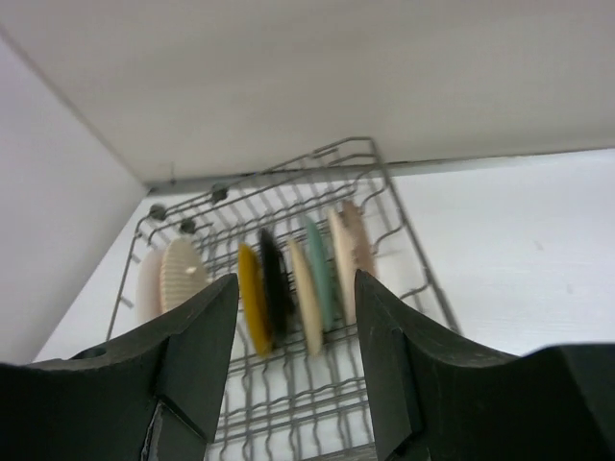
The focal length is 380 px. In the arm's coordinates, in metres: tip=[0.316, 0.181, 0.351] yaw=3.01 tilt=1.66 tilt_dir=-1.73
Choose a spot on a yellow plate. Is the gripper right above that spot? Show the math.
Yellow plate: at (251, 278)
Where the gripper would land: below the picture
Offset right in the picture ≈ -0.131 m
Offset up in the picture ≈ 0.173 m
Picture right, in the arm's axes = (cos(yaw), sin(yaw)) = (cos(3.01), sin(3.01)) = (-0.991, 0.131)
Picture up, in the arm's axes = (-sin(yaw), cos(yaw)) = (-0.131, -0.991)
Move = offset right × picture right + offset up × picture up = -0.131 × (-0.991, 0.131) + 0.173 × (-0.131, -0.991) = (0.107, -0.189) m
Target = tip + move = (0.316, 0.181) + (0.107, -0.189) = (0.423, -0.008) m
Distance to move = √(0.107² + (-0.189)²) = 0.217 m
Lined up (within 0.02 m)? 0.217 ≥ 0.02, so no
